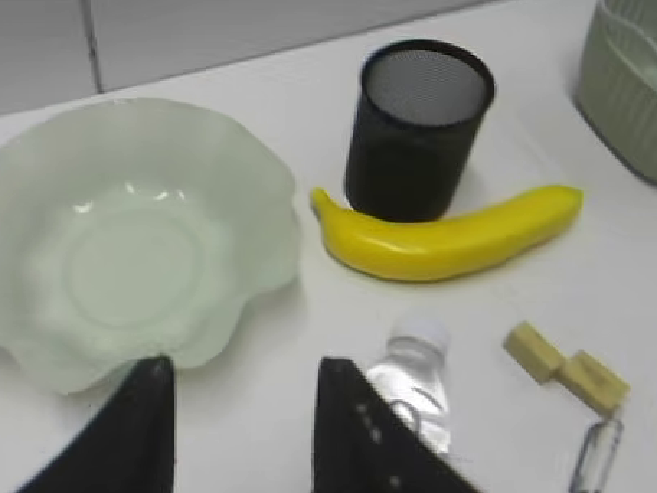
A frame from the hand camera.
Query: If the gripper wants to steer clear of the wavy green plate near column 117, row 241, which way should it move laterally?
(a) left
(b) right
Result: (b) right
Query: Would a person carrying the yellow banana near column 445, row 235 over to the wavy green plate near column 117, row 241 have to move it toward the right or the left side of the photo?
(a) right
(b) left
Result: (b) left
